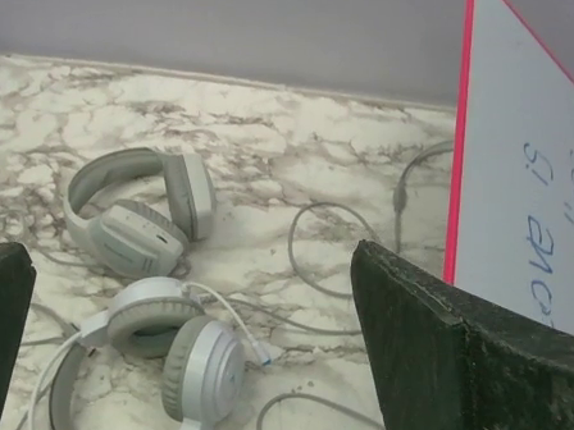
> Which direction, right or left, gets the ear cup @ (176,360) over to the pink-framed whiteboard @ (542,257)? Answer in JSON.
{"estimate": "right"}
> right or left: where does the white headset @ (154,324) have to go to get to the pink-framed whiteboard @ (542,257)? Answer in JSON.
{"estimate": "right"}
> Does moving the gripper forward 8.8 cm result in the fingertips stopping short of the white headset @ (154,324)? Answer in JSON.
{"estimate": true}
